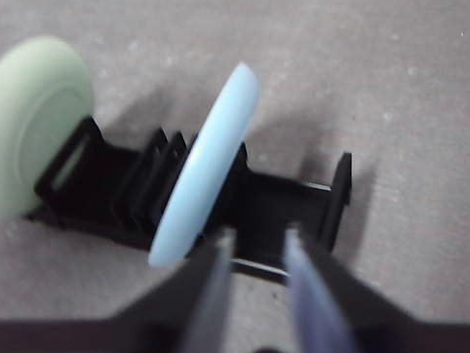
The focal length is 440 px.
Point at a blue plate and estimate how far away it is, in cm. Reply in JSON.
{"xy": [205, 174], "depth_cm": 31.3}
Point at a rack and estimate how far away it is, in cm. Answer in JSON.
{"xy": [303, 202], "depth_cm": 47.3}
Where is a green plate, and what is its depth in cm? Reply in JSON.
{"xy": [19, 137], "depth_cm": 40.6}
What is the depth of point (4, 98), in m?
0.379
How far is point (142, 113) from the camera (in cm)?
60.3
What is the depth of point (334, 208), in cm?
38.8
